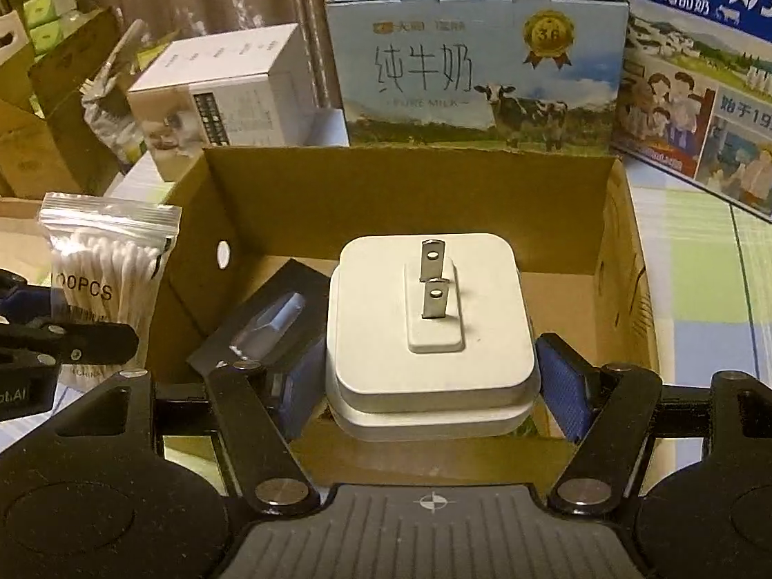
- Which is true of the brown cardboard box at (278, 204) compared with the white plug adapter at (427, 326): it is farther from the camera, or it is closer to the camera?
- farther
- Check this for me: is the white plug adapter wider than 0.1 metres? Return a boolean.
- false
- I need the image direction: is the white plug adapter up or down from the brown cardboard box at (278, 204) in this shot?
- down
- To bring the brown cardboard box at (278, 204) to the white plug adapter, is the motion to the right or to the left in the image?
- right
